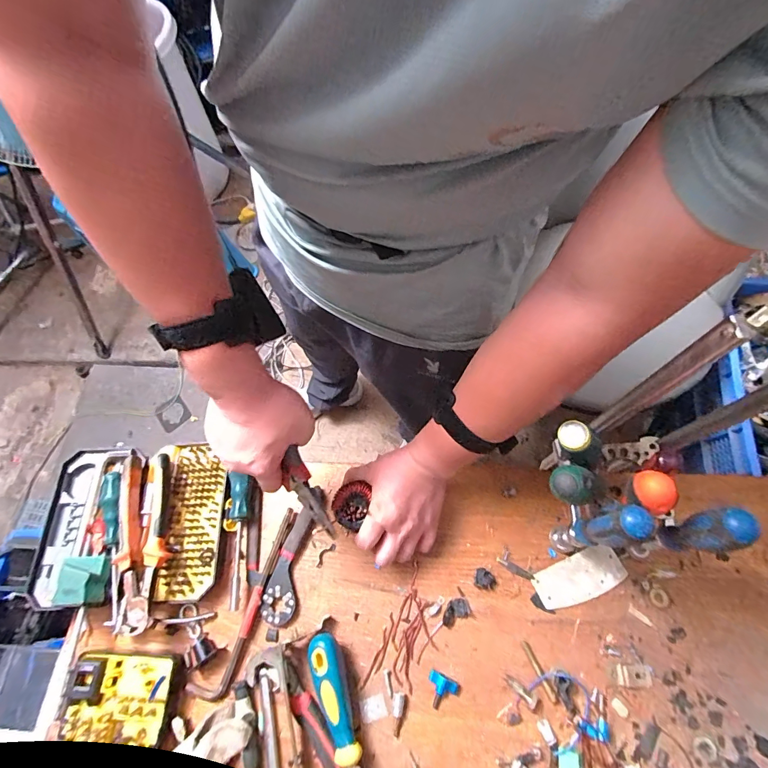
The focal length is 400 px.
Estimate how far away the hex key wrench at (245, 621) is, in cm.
45.6
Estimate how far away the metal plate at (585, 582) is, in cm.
44.6
